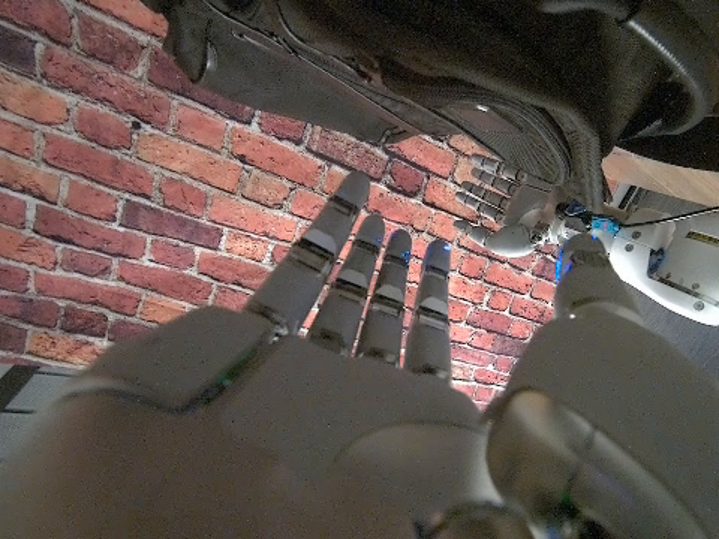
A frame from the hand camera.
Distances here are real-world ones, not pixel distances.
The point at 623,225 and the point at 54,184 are 97.2 centimeters apart.
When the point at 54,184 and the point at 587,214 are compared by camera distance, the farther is the point at 54,184.
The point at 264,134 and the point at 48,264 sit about 52.0 centimeters from each other.
